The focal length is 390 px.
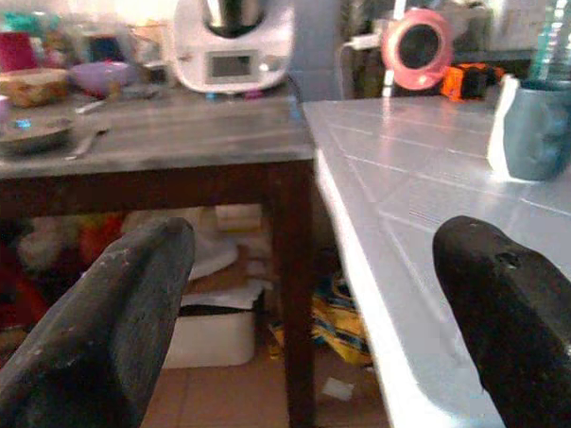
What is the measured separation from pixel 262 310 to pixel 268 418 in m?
0.258

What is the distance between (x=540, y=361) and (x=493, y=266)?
1.8cm

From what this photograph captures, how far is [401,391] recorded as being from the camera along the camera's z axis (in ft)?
0.609

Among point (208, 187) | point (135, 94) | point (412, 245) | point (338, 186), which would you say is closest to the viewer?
point (412, 245)

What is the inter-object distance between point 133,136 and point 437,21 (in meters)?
0.600

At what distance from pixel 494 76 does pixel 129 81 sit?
85.9cm

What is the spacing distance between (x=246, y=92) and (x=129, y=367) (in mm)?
844

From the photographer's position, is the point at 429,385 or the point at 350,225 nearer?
the point at 429,385

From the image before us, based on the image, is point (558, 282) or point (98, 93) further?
point (98, 93)

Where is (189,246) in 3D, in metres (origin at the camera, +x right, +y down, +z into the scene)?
(-0.025, 0.008, 0.100)

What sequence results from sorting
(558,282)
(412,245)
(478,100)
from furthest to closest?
(478,100) → (412,245) → (558,282)

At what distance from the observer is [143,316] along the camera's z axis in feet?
0.229

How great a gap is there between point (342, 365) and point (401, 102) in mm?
702

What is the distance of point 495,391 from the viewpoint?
0.240 ft

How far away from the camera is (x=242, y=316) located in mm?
966

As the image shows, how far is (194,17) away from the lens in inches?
34.97

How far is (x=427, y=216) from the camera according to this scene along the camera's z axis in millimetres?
333

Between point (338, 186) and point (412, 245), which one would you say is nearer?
point (412, 245)

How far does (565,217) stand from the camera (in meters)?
0.319

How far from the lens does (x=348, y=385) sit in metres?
0.989

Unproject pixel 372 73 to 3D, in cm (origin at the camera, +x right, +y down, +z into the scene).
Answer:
(23.6, -37.9, 101.9)

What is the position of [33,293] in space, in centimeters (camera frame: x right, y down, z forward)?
(-63.9, 20.2, 97.7)

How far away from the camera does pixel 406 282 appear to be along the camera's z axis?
0.250 m
